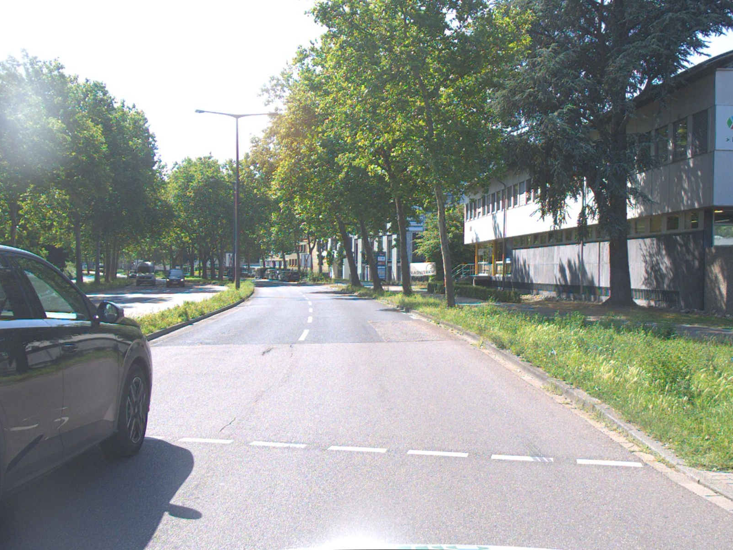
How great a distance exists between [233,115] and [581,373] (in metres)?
42.0

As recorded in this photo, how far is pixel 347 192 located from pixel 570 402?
131ft

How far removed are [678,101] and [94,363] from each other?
92.8 feet

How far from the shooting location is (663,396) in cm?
738

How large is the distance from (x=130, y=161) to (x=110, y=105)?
202 inches

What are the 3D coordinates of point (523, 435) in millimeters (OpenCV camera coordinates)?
(1440, 1395, 6729)

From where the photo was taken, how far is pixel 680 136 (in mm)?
28640

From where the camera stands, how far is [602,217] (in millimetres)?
25813

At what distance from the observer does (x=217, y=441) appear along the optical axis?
6.69 meters

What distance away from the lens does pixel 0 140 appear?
36.9m

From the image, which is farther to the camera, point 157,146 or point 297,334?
point 157,146

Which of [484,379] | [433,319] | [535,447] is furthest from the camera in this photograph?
[433,319]

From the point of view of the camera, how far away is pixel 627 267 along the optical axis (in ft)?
94.6

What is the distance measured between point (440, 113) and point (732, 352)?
12815 mm

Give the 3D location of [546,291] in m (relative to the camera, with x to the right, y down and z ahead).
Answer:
(11.27, 0.99, 45.86)

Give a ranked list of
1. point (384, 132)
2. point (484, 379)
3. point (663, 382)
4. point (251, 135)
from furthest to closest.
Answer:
point (251, 135)
point (384, 132)
point (484, 379)
point (663, 382)

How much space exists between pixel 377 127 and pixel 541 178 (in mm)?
6892

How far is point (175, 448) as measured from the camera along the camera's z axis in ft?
21.1

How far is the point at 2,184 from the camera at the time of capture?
146 ft

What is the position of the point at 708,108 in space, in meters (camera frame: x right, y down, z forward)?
(12.50, -5.79, 26.64)

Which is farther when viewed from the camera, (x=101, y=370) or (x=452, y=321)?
(x=452, y=321)

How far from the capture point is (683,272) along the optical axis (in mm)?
29197

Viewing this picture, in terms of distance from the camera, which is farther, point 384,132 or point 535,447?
point 384,132
